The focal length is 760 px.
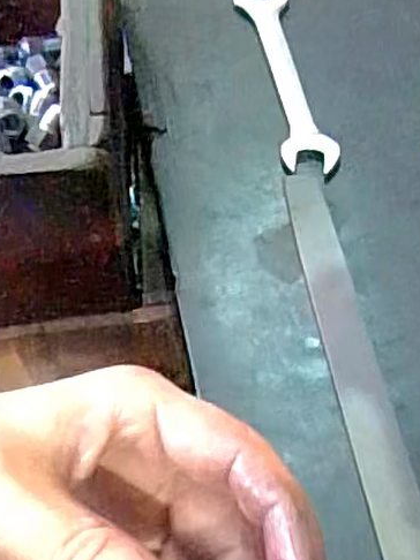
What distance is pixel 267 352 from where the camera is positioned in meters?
0.393

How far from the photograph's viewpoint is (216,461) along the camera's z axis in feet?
0.644

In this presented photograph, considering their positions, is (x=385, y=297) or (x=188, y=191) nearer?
(x=385, y=297)

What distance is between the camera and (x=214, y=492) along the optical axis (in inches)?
8.07

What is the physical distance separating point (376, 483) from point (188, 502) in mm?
168

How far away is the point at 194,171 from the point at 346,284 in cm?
12.5

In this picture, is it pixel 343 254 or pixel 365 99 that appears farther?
pixel 365 99

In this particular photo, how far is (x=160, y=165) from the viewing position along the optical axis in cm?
48.4

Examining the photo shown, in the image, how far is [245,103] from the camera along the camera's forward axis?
0.492m

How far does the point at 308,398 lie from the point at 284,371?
0.061 feet

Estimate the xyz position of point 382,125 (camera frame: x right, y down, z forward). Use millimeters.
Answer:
(106, -95, 468)

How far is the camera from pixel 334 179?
45.0cm

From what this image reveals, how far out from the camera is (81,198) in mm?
395

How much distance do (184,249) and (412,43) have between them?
8.45 inches

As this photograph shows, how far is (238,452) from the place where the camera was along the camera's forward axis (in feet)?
0.641

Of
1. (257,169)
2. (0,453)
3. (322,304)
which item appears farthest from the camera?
(257,169)

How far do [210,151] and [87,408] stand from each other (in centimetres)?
30.1

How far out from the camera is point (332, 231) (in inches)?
16.93

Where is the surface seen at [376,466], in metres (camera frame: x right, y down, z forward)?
(0.077, 0.086, 0.354)

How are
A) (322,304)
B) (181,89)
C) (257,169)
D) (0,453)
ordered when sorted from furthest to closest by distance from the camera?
(181,89), (257,169), (322,304), (0,453)

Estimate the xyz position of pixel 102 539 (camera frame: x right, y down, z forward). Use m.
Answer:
(-0.025, 0.060, 0.177)

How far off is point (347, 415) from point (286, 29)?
11.40 inches

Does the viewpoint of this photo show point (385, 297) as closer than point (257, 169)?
Yes
